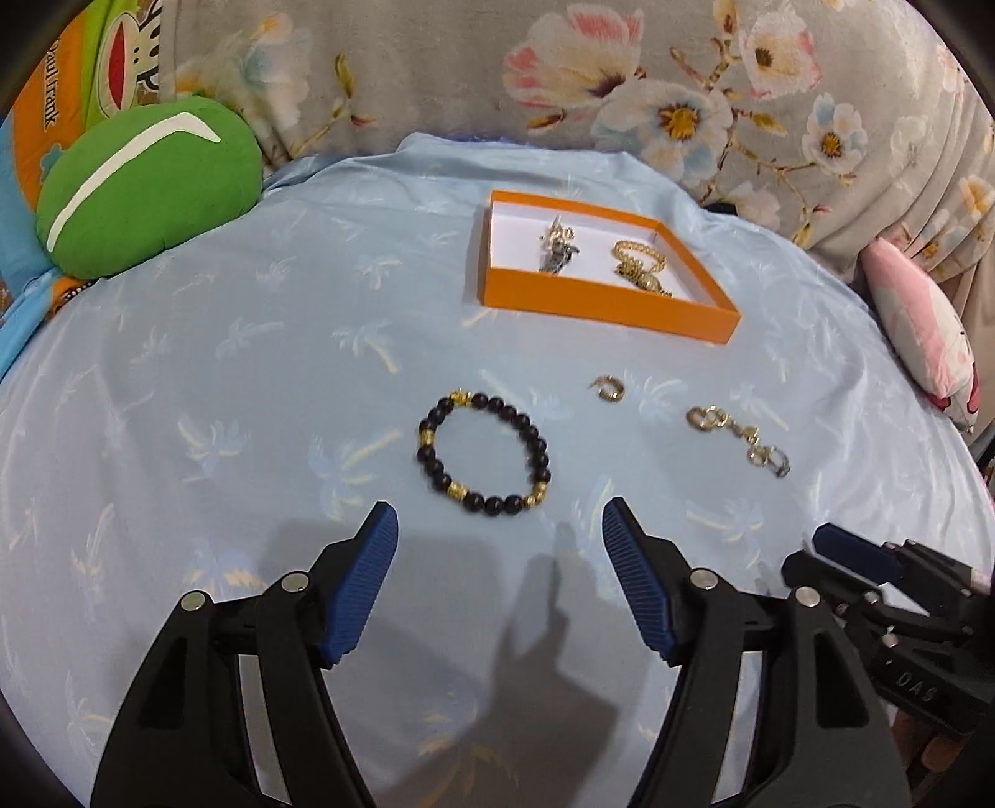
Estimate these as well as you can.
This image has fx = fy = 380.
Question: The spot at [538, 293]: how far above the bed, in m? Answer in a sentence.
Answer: It's 0.015 m up.

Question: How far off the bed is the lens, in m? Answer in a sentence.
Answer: It's 0.140 m up.

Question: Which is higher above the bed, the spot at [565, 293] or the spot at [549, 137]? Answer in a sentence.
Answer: The spot at [549, 137] is higher.

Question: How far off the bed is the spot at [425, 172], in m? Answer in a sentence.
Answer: It's 0.031 m up.

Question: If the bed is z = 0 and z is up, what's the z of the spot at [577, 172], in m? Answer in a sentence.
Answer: Its height is 0.055 m.

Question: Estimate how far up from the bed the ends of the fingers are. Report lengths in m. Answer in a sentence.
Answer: The drop is 0.023 m.

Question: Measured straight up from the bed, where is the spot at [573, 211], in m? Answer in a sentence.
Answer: Its height is 0.022 m.

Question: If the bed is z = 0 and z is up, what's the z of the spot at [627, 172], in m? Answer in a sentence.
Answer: It's 0.070 m up.

